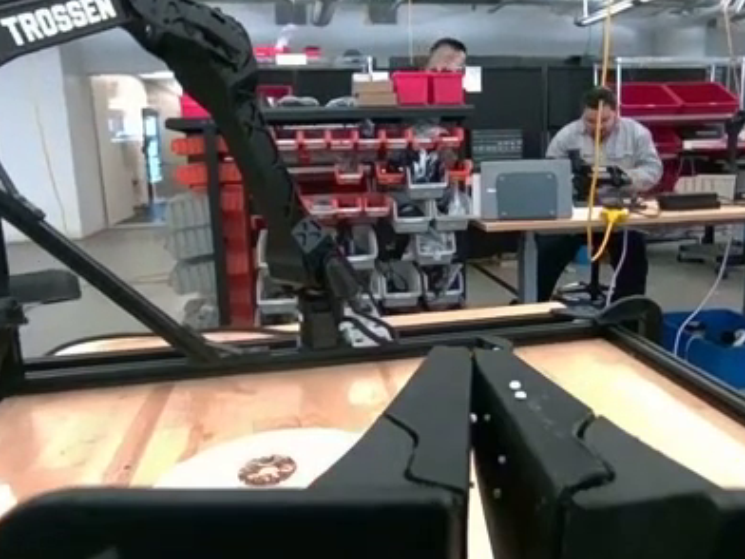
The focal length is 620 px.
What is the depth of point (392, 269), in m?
2.279
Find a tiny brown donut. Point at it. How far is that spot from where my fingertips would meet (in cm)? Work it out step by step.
Where the fingertips would meet: at (467, 360), depth ≈ 10.9 cm
Tiny brown donut: at (267, 470), depth ≈ 47.4 cm
Ahead = object depth - fingertip depth = 47.4 - 10.9 = 36.5 cm
Right of the fingertips ≈ -11.9 cm
Down from the fingertips ≈ 14.7 cm
Total distance = √(ahead² + right² + down²) = √(36.5² + (-11.9)² + 14.7²) = 41.1 cm
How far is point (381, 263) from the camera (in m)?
2.285
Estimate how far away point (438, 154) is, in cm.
222.6
